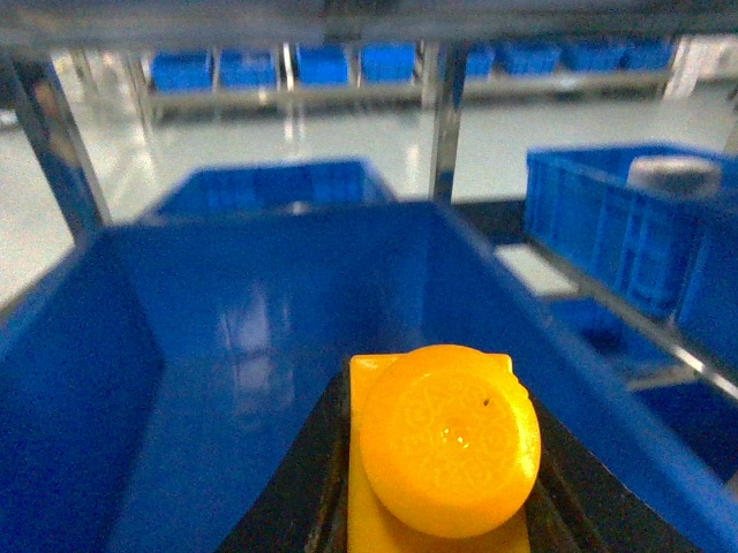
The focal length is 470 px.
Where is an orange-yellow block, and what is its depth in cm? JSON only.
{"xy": [446, 442], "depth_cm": 6.5}
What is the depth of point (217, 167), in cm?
86.6
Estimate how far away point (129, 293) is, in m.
0.47
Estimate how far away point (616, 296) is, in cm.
70.1
